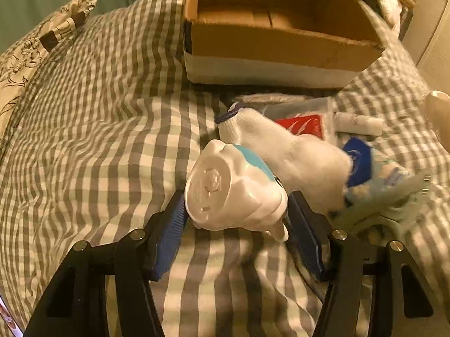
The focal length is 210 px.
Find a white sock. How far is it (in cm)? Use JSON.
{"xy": [293, 154], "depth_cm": 15.0}
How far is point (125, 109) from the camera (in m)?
0.20
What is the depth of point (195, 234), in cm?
11.6
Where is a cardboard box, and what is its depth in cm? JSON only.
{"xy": [276, 23], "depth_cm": 29.2}
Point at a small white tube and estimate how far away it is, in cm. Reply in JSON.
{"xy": [359, 124], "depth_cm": 20.1}
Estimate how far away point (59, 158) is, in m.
0.18
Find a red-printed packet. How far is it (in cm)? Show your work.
Position in the image: (305, 125)
Edges: (275, 119), (322, 127)
Size in the image = sqrt((322 - 275)^2 + (127 - 119)^2) = 48 px
Actual size: about 4.4 cm
Distance from the camera = focal length * actual size / size in the image = 210 * 4.4 / 48 = 19.3 cm
